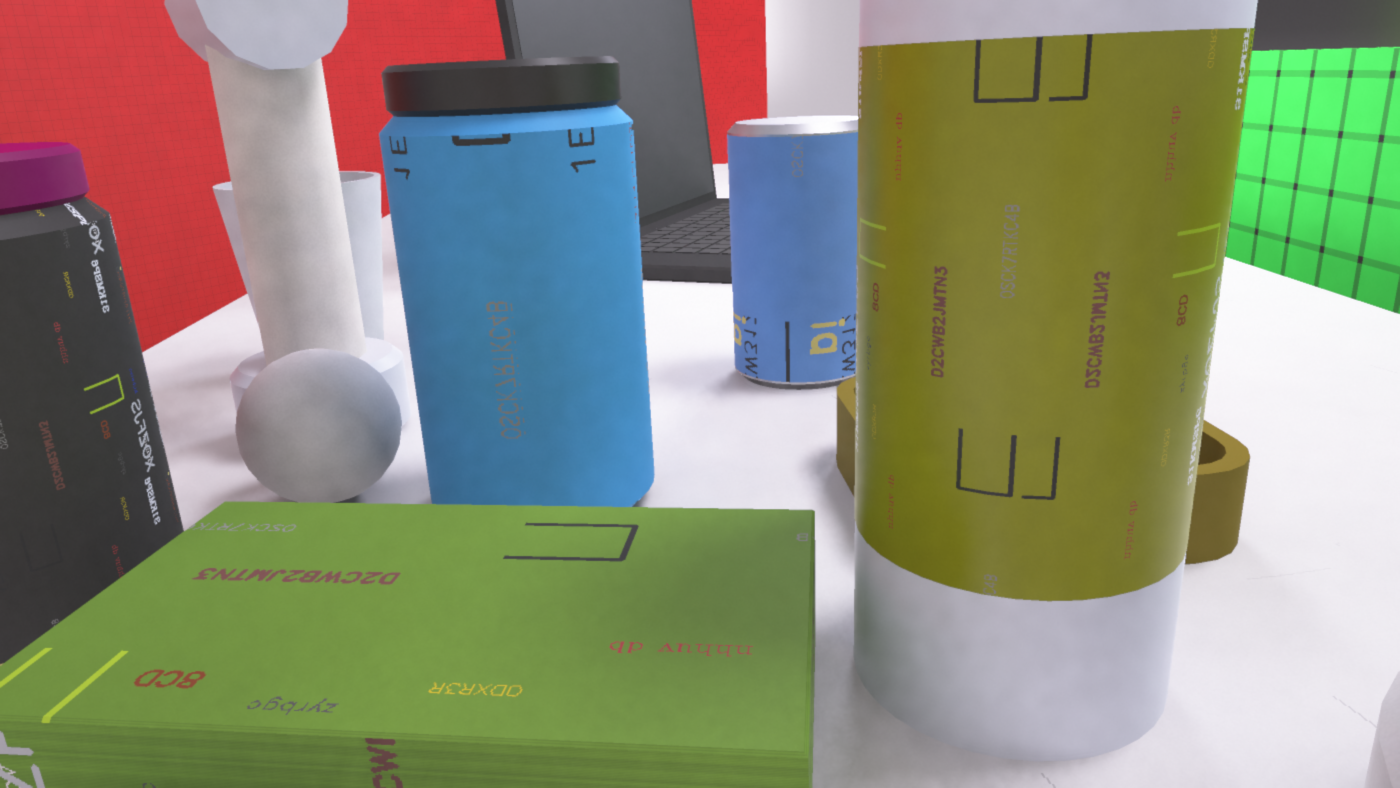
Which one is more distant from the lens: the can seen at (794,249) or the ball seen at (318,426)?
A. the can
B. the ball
A
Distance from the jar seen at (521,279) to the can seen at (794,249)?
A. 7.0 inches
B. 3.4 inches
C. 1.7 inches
A
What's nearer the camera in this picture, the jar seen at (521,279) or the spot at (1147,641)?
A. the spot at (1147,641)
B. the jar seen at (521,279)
A
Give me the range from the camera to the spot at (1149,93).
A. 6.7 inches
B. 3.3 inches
A
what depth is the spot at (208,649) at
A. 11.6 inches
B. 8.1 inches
B
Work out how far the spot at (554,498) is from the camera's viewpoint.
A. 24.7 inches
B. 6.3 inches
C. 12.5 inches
C
